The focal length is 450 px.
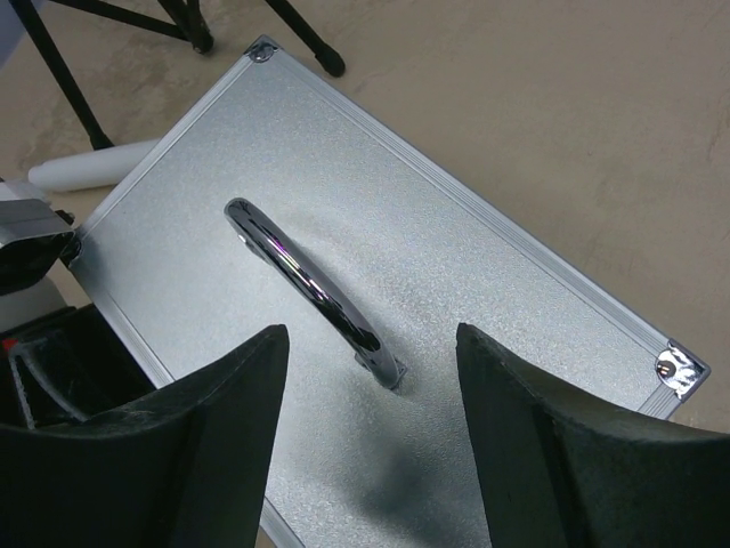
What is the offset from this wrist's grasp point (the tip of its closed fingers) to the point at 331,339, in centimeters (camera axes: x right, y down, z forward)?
(-1.6, 0.6, 3.7)

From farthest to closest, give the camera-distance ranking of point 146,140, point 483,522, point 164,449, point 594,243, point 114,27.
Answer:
1. point 114,27
2. point 146,140
3. point 594,243
4. point 483,522
5. point 164,449

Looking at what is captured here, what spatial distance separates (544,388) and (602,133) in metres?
0.319

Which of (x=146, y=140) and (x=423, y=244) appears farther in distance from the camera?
(x=146, y=140)

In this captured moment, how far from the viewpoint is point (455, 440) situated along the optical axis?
0.546 feet

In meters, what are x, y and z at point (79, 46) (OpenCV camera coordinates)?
(-0.330, -0.262, 0.495)

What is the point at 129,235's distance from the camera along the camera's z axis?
220 millimetres

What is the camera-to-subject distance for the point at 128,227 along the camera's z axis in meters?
0.222

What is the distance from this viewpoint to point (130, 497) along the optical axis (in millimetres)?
57

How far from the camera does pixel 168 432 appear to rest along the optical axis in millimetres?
65

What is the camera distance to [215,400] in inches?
3.32

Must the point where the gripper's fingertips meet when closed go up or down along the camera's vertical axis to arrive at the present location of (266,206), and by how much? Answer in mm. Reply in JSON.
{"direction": "up", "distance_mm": 52}

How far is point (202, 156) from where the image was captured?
22.0 centimetres

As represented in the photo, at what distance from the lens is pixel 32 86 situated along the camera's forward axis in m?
0.496

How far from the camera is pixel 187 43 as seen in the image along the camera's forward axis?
0.459 metres

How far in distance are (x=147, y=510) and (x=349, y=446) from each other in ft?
0.393

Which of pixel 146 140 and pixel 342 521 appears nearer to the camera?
pixel 342 521

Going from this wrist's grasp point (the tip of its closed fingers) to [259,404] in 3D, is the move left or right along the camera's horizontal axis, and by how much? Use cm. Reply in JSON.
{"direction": "left", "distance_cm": 2.8}

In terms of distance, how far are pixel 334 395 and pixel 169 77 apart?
42.1 cm

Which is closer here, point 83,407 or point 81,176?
point 83,407

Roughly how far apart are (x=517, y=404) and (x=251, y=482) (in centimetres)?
6.6

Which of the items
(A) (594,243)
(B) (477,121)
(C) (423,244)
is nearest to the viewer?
(C) (423,244)

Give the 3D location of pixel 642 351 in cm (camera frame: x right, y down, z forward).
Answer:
(9.5, 2.5, 15.8)

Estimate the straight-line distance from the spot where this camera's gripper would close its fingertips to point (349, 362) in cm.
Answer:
3.8

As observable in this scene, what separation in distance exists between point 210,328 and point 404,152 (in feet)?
0.380

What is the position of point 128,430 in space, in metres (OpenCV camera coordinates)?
(-0.034, 0.021, 0.062)

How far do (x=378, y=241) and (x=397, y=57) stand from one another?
0.278 metres
